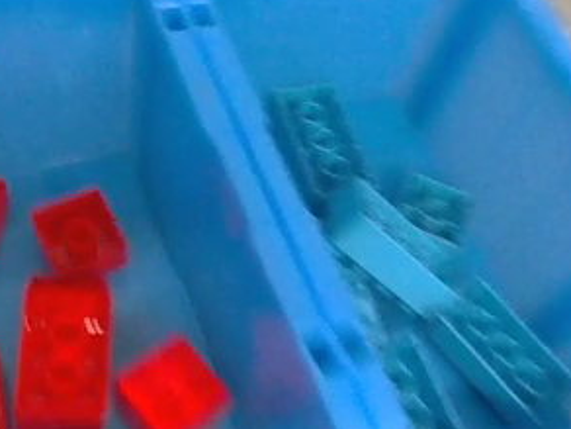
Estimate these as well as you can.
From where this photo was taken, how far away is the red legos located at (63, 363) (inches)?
approximately 11.0in
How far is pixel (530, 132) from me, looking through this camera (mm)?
approximately 340mm
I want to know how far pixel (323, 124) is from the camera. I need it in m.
approximately 0.395m
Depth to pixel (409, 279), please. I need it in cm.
approximately 33.9cm
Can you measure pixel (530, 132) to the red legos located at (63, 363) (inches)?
approximately 8.6in
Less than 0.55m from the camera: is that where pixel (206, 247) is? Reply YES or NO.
YES
